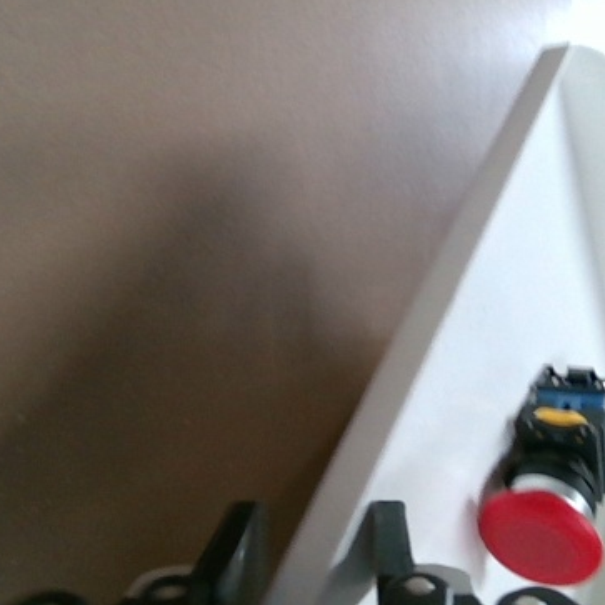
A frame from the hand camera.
Query: Test: the red-capped button at (535, 532) width greater than 5.7 cm?
Result: No.
Query: i need the depth for the red-capped button at (535, 532)
Result: 20.0 cm.
